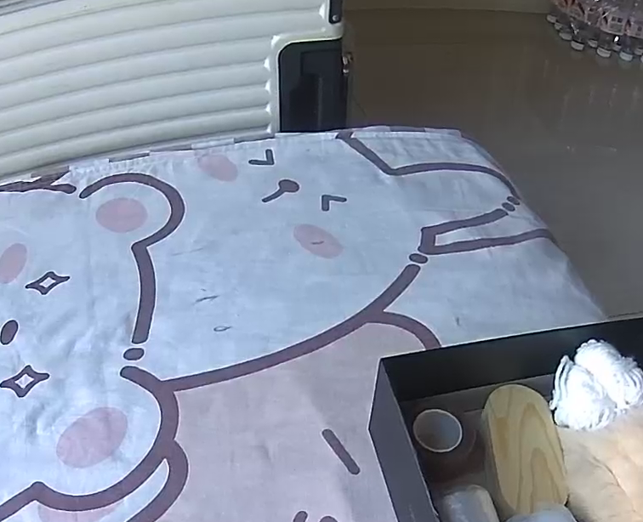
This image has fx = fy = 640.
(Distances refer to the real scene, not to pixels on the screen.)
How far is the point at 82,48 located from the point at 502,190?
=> 40.7 cm
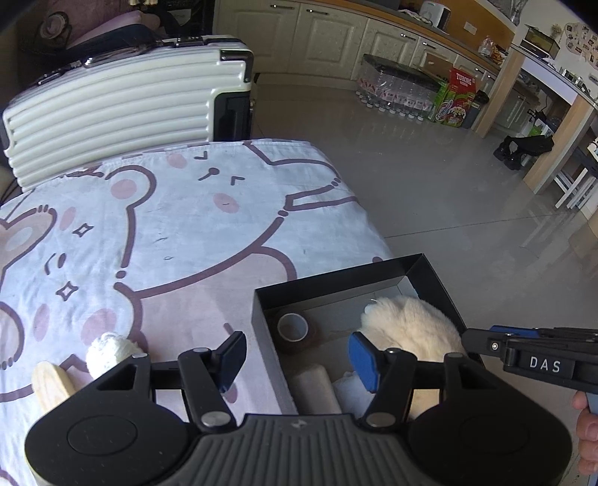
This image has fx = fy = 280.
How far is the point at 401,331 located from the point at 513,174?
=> 161.7 cm
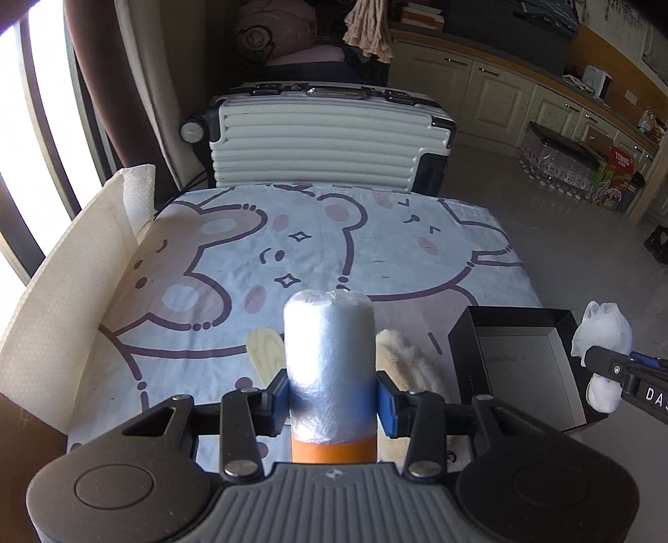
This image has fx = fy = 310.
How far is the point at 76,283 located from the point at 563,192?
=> 180.6 cm
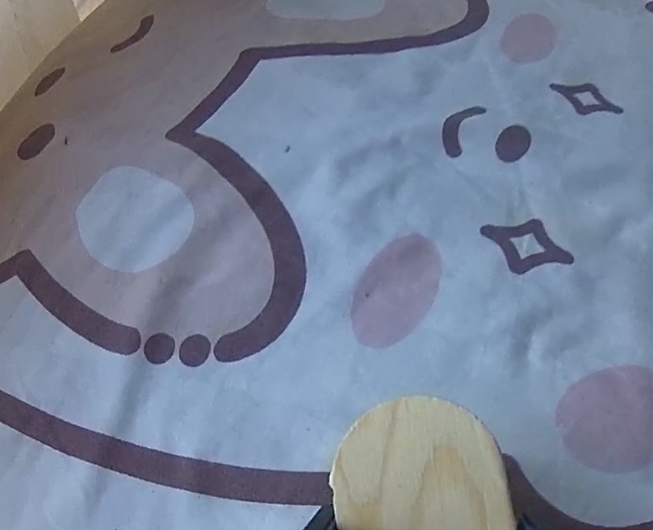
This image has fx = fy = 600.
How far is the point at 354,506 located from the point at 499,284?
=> 12.0 cm
